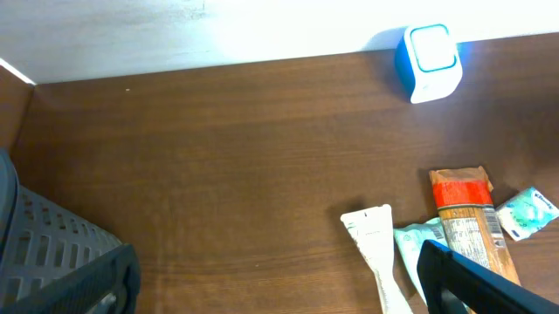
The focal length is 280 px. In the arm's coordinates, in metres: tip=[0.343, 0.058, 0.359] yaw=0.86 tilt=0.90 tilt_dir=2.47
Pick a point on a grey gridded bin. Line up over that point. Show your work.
Grey gridded bin: at (53, 241)
Where the gripper would land: (291, 283)
Gap right in the picture ≈ -0.234 m
Gap up in the picture ≈ 0.032 m
Picture right, in the arm's axes = (cos(yaw), sin(yaw)) = (cos(0.86), sin(0.86)) = (0.652, 0.758)
Picture up, in the arm's axes = (-sin(yaw), cos(yaw)) = (-0.758, 0.652)
Move = gap right × picture right + gap up × picture up = -0.234 × (0.652, 0.758) + 0.032 × (-0.758, 0.652) = (-0.177, -0.157) m
Target = tip + move = (0.343, 0.058) + (-0.177, -0.157) = (0.166, -0.099) m
Distance to move = √((-0.177)² + (-0.157)²) = 0.237 m
Already lined up (within 0.02 m)? 0.237 ≥ 0.02, so no
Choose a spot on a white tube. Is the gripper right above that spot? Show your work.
White tube: at (368, 222)
Where the gripper would land: (291, 283)
Gap right in the picture ≈ 0.118 m
Gap up in the picture ≈ 0.086 m
Picture right, in the arm's axes = (cos(yaw), sin(yaw)) = (cos(0.86), sin(0.86)) = (0.652, 0.758)
Picture up, in the arm's axes = (-sin(yaw), cos(yaw)) = (-0.758, 0.652)
Move = gap right × picture right + gap up × picture up = 0.118 × (0.652, 0.758) + 0.086 × (-0.758, 0.652) = (0.012, 0.146) m
Target = tip + move = (0.343, 0.058) + (0.012, 0.146) = (0.355, 0.204) m
Distance to move = √(0.012² + 0.146²) = 0.146 m
Lined up (within 0.02 m)? 0.146 ≥ 0.02, so no
